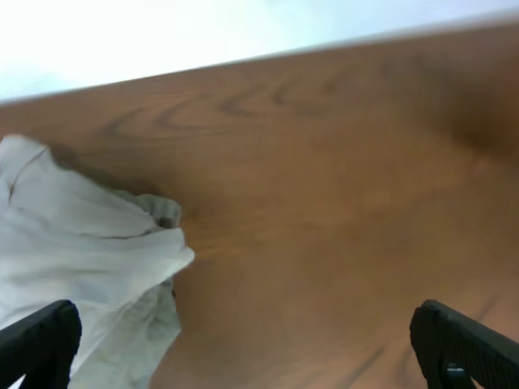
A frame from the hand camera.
> How far left/right must the TCP travel to sit in line with the cloth @ column 37, row 239 in mm? Answer in JSON. Use signs: + is right.
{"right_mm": -183}
> How far away along the pointing direction is the cloth @ column 37, row 239 from the gripper fingertips in mm? Answer in JSON.
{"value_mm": 185}
